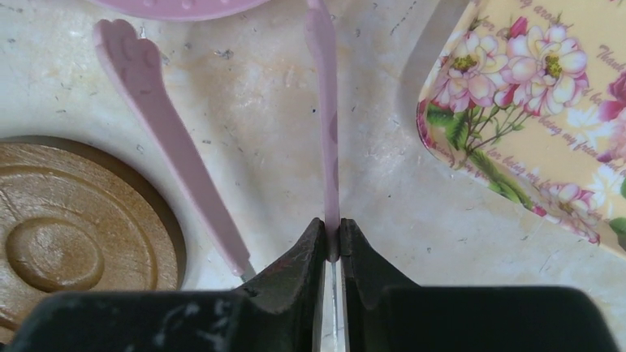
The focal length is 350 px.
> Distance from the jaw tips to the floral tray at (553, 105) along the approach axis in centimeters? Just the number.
4.1
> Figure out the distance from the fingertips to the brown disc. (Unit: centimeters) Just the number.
11.1
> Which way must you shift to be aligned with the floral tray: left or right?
right
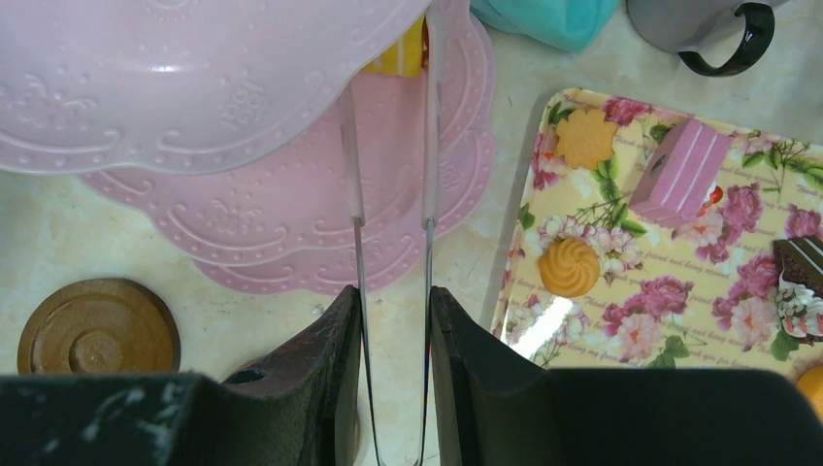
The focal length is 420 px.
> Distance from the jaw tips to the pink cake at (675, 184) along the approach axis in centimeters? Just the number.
12.0
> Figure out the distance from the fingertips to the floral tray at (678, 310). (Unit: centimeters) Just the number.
24.3
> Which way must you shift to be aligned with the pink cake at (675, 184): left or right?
right
